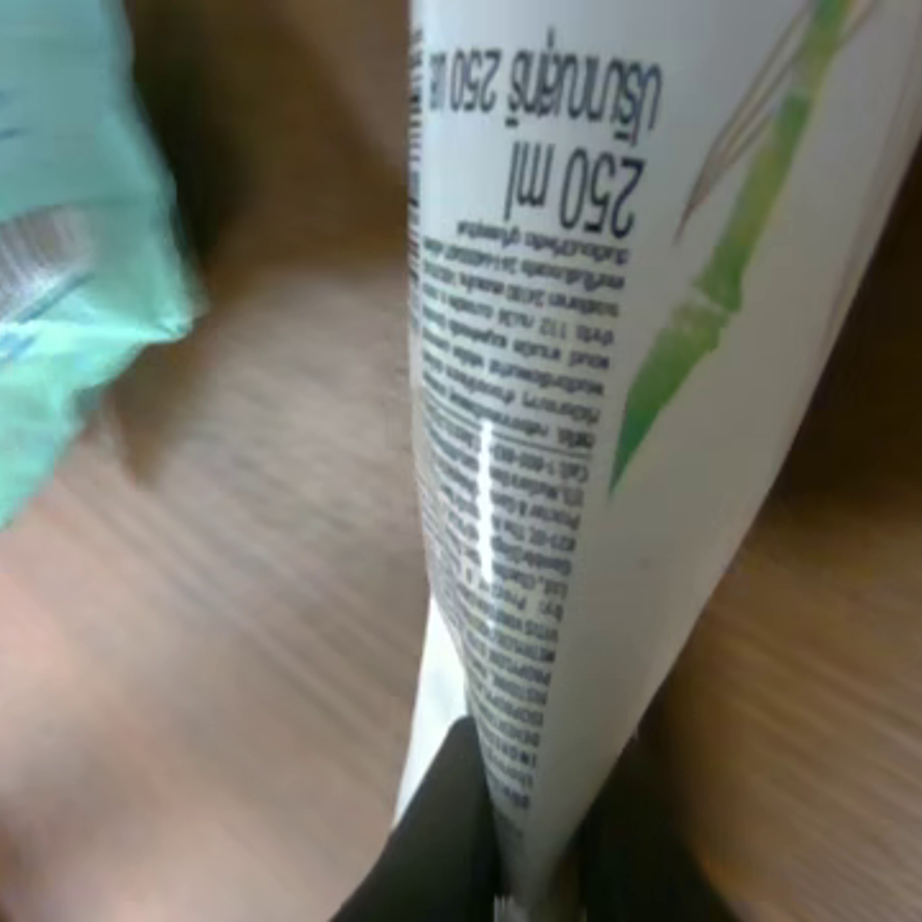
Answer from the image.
If I want a cropped picture showing the tube without the green packet at (24, 285), should I cut from the left or right side?
Left
By the rule that equal-sized things look smaller with distance, which of two equal-sized objects at these positions would seem largest, the green packet at (24, 285) or the tube?
The tube
Stretching a string straight from the camera to each, which of the tube or the green packet at (24, 285) needs more string?
The green packet
If this shot were printed on clear film and looked at from the front, would the tube appear on the left or right of the green packet at (24, 285)?
Right
